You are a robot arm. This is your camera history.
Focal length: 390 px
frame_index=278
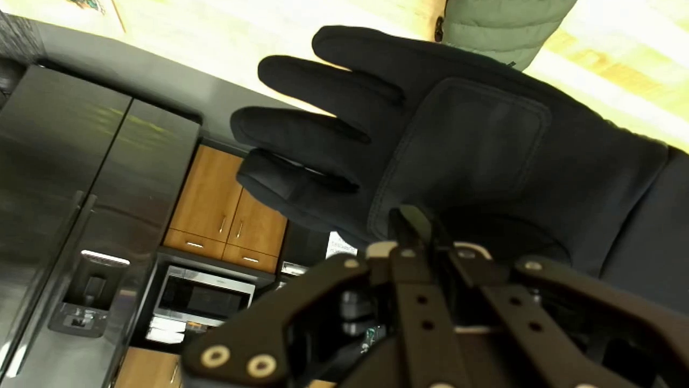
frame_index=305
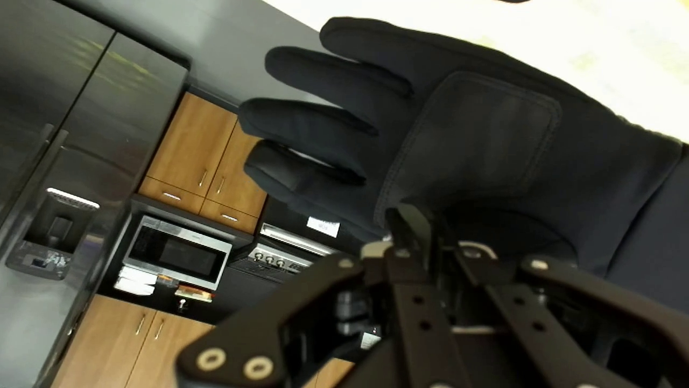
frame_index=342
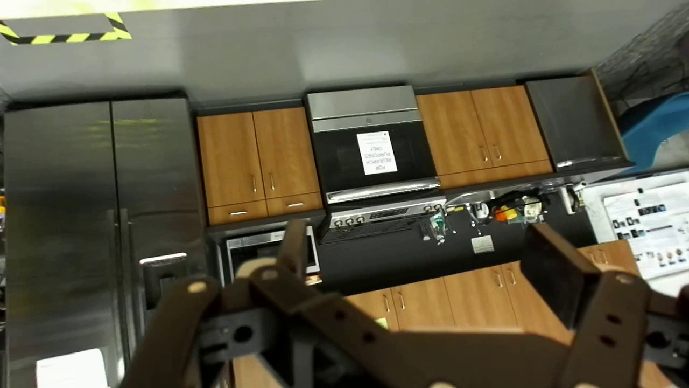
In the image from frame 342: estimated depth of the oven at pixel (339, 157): 261 cm.
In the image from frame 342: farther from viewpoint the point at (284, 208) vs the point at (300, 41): The point at (284, 208).
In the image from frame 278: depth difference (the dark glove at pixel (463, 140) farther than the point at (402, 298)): 8 cm.
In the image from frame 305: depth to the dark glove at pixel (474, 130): 18 cm.
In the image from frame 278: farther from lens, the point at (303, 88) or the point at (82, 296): The point at (82, 296).
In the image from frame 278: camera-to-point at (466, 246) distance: 13 cm.
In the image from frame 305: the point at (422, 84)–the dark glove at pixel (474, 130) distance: 3 cm.
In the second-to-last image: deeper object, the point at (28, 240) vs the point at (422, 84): The point at (28, 240).
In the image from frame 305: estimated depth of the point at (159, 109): 221 cm.
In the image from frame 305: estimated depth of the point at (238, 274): 285 cm.
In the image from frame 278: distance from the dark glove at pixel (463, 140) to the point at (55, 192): 238 cm.
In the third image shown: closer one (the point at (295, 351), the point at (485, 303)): The point at (295, 351).
